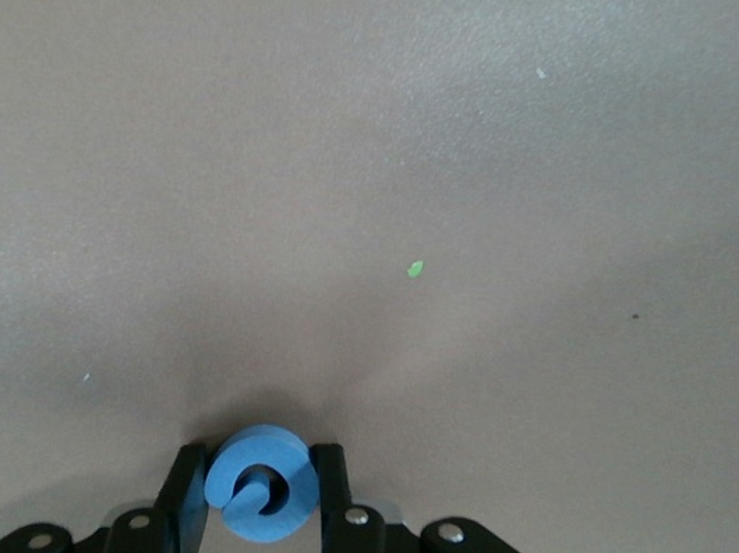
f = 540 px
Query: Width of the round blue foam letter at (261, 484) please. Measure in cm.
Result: That'd be about 3.2 centimeters.
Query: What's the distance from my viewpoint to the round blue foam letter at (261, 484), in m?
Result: Somewhere near 0.150 meters.
